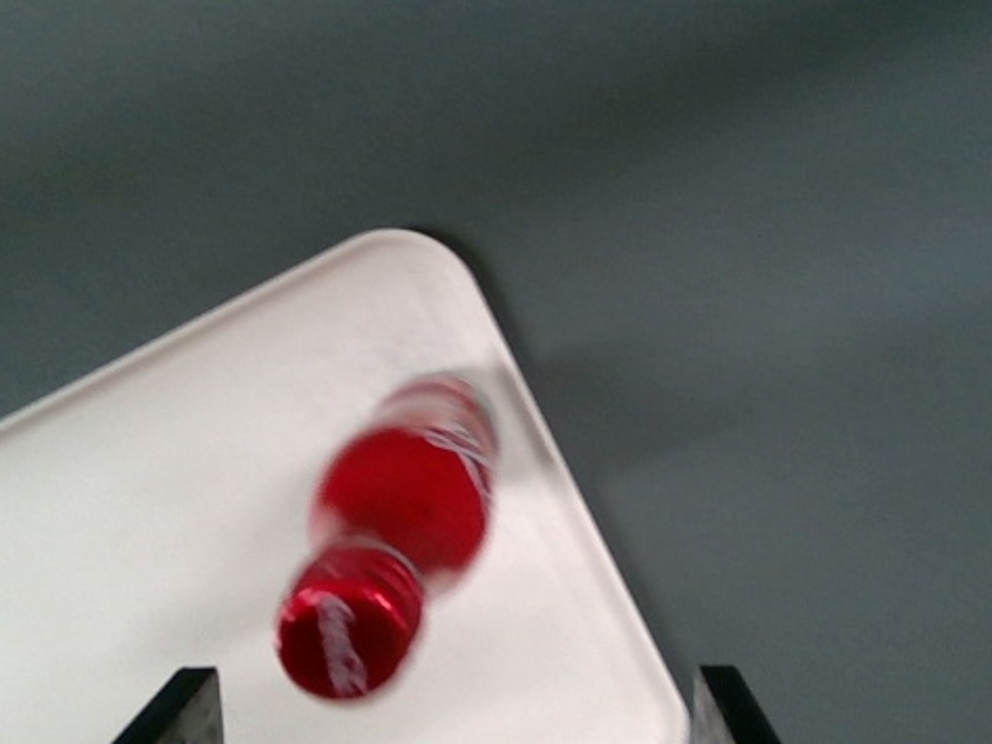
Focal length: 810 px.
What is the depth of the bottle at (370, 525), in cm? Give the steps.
Physical size ≈ 4.5 cm
Edge pixels: (318, 489), (452, 582)
Size in the image = √((452 - 318)² + (582 - 489)²) = 163 px
Distance = focal length × physical size / size in the image = 810 × 4.5 / 163 = 22.4 cm
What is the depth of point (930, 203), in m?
0.316
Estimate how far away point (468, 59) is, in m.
0.305
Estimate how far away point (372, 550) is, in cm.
17.9
